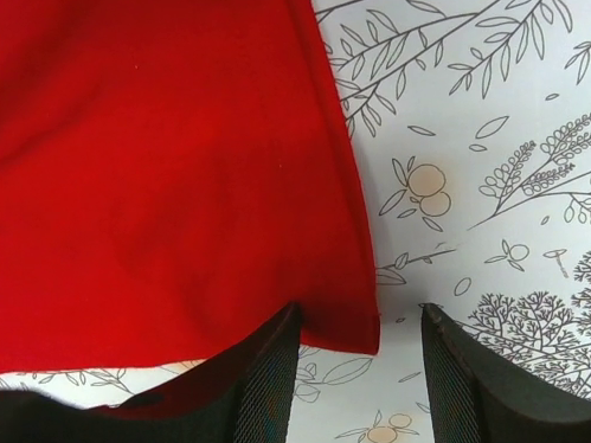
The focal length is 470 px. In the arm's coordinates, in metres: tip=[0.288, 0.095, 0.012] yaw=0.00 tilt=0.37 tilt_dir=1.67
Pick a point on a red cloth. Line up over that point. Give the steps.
Red cloth: at (172, 187)
Where the gripper would land: (359, 314)
Gap right in the image ~ -0.053 m
Gap up in the image ~ 0.043 m
Image right, in the arm's axes = (cos(yaw), sin(yaw)) = (cos(0.00), sin(0.00)) = (1.000, 0.000)
Image up, in the arm's axes = (-sin(yaw), cos(yaw)) = (0.000, 1.000)
Move = gap right * image right + gap up * image up = -0.053 * (1.000, 0.000) + 0.043 * (0.000, 1.000) = (-0.053, 0.043) m
New position = tip + move = (0.288, 0.095) + (-0.053, 0.043) = (0.235, 0.138) m
Length of the move = sqrt((-0.053)**2 + 0.043**2) = 0.068 m
Lined up already (within 0.02 m)? 0.068 >= 0.02, so no
